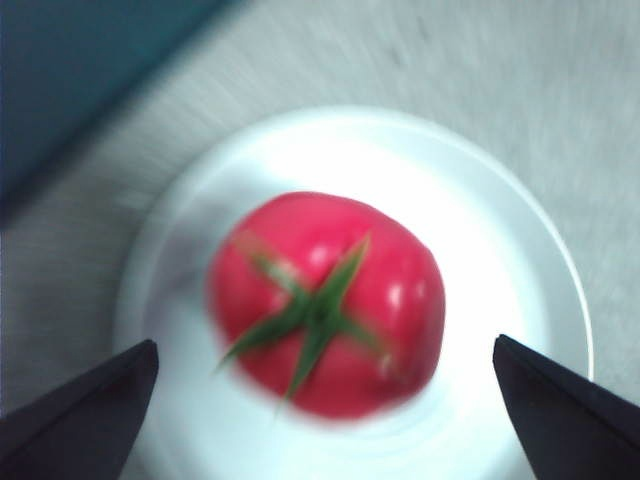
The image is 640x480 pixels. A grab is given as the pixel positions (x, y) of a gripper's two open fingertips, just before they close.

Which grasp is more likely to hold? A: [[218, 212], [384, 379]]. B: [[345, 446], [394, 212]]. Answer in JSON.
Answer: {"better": "B", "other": "finger_hits_object"}

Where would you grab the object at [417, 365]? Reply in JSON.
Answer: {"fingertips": [[268, 422], [334, 192]]}

